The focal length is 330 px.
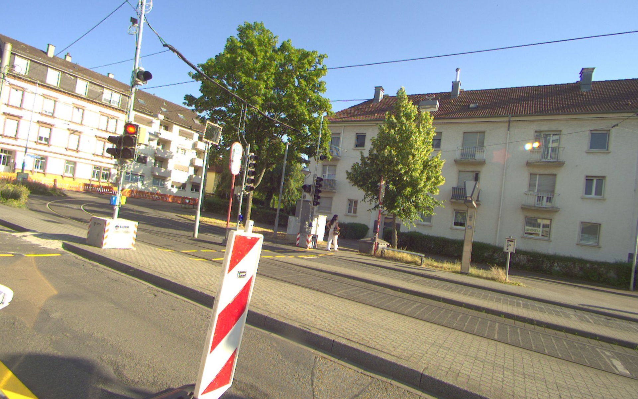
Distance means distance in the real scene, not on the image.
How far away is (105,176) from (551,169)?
5031cm

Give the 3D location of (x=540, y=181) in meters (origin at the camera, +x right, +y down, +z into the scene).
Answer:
(15.06, -1.78, 22.45)

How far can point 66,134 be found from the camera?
40584mm

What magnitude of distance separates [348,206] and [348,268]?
18.5 meters

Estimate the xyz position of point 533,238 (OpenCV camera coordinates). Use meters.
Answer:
(14.39, 1.95, 22.16)

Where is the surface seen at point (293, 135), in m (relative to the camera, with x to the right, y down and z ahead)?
(-1.58, -4.14, 19.45)

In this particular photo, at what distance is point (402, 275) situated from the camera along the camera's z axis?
37.7 ft

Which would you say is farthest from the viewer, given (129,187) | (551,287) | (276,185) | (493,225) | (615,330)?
(129,187)

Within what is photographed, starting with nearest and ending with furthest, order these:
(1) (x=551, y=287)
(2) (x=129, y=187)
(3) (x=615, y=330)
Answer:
(3) (x=615, y=330) → (1) (x=551, y=287) → (2) (x=129, y=187)

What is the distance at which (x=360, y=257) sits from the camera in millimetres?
14178

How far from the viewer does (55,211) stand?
1513 cm

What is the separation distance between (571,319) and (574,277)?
12.4 meters

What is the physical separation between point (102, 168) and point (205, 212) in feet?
74.1

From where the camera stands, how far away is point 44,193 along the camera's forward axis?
23630 mm

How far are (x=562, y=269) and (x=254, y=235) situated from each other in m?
16.9

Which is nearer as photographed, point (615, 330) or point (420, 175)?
point (615, 330)

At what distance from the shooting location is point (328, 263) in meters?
11.6

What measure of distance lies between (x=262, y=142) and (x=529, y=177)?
18.3 m

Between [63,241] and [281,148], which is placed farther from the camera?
[281,148]

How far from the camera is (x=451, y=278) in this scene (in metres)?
11.5

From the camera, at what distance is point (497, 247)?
64.7ft

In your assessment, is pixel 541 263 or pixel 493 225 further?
pixel 493 225

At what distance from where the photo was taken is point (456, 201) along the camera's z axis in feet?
79.2
